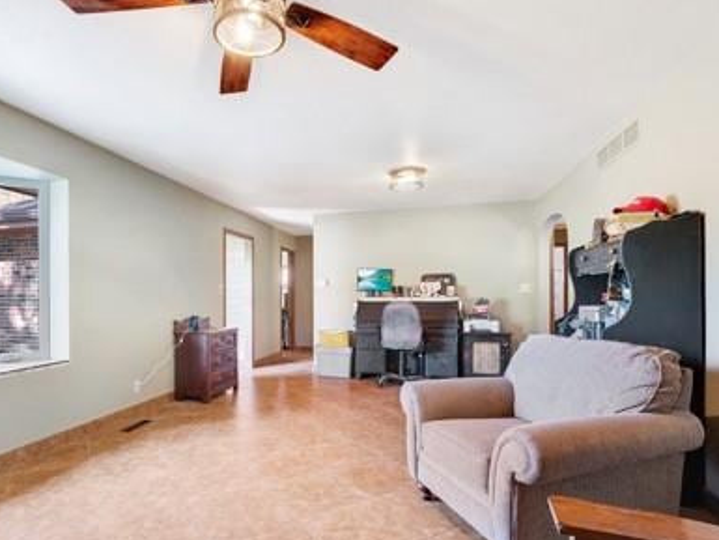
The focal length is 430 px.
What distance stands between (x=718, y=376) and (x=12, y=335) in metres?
4.35

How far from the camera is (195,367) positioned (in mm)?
4111

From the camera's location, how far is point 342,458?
9.24ft

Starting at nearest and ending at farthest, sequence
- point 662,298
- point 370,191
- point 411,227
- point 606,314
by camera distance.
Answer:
point 662,298
point 606,314
point 370,191
point 411,227

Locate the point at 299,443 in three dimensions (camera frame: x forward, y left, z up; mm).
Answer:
(3068, 469, -1304)

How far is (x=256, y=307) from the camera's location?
6693 millimetres

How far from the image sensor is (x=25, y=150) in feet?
8.83

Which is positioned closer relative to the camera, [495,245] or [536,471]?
[536,471]

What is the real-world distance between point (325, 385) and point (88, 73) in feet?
13.2

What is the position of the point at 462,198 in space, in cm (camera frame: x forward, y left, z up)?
(585, -125, 89)

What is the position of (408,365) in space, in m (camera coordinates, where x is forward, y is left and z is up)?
(5.63, -0.57, -1.26)

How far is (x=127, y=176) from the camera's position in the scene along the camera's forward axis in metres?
3.71

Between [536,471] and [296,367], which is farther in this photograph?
[296,367]

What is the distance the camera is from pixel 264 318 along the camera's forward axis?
6994 mm

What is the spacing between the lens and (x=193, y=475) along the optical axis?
2411 mm

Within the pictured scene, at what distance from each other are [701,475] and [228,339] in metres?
3.85

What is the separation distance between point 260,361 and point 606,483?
18.5ft

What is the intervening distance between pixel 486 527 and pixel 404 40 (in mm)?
2223

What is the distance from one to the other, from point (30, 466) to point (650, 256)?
12.6 feet

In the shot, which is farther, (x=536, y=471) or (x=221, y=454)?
(x=221, y=454)

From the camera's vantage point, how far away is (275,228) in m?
7.64

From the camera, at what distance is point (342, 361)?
573 cm

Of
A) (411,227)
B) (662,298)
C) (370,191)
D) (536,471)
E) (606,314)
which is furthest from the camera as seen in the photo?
(411,227)
